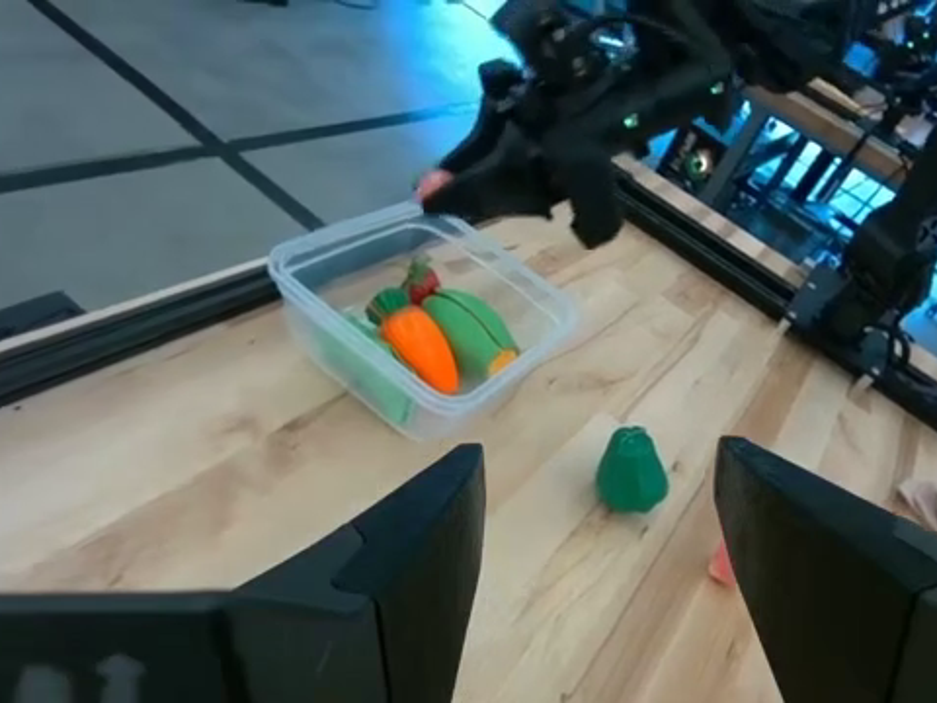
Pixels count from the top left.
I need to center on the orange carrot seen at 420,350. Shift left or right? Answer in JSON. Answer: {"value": "left"}
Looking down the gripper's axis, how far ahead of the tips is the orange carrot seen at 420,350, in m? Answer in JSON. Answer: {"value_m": 0.316}
